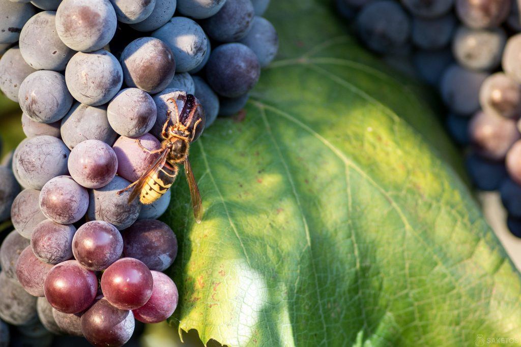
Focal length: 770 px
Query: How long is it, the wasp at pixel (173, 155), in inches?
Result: Maybe 1.1 inches.
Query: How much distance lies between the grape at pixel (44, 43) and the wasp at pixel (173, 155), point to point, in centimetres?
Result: It's about 4.0 centimetres.
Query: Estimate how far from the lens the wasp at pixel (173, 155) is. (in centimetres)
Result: It's roughly 19.0 centimetres from the lens.
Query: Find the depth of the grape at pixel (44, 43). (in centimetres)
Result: 17.9 centimetres or so.
